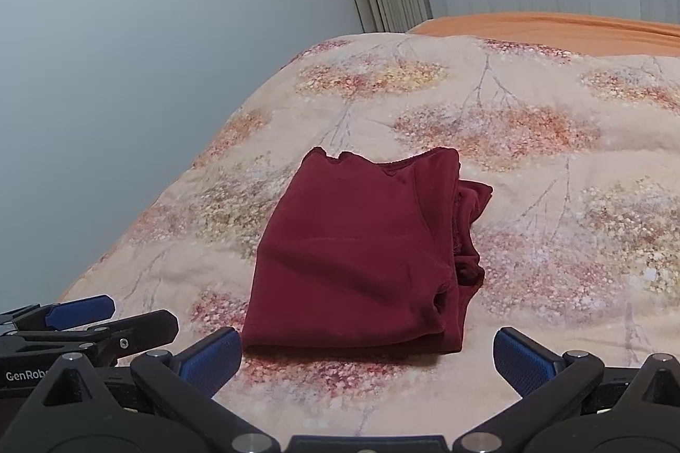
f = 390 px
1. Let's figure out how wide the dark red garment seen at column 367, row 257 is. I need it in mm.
Approx. 211 millimeters.
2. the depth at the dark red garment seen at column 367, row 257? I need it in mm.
Approx. 339 millimeters.
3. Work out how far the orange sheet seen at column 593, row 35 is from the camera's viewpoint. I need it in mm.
Approx. 980 millimeters.
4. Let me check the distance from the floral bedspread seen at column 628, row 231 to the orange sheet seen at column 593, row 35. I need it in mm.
Approx. 1005 millimeters.
